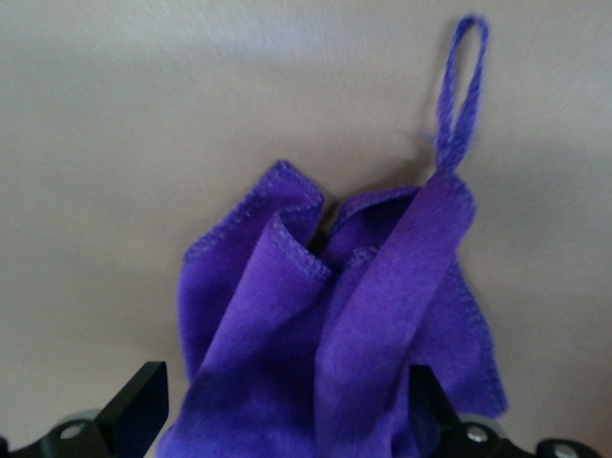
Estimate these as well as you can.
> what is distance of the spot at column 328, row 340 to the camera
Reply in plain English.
I'd say 13.6cm.
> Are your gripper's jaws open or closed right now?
Open
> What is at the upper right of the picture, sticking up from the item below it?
A hanging loop of cord
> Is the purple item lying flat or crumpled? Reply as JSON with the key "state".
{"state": "crumpled"}
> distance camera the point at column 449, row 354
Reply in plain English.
14.8cm or so.
